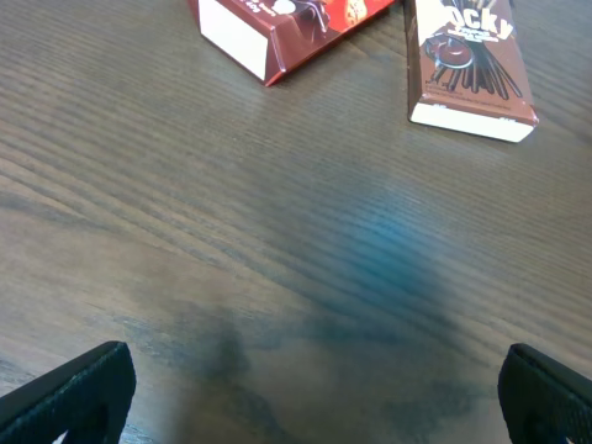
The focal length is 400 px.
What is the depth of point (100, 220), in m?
0.187
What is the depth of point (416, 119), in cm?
25.0
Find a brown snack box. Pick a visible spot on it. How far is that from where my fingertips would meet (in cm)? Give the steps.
Where the fingertips would meet: pixel (310, 364), depth ≈ 9.5 cm
Brown snack box: pixel (471, 98), depth ≈ 23.8 cm
Ahead = object depth - fingertip depth = 23.8 - 9.5 = 14.3 cm
Right of the fingertips ≈ 9.5 cm
Down from the fingertips ≈ -10.8 cm
Straight-line distance = sqrt(ahead^2 + right^2 + down^2) = sqrt(14.3^2 + 9.5^2 + (-10.8)^2) = 20.3 cm
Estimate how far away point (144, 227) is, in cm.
19.0
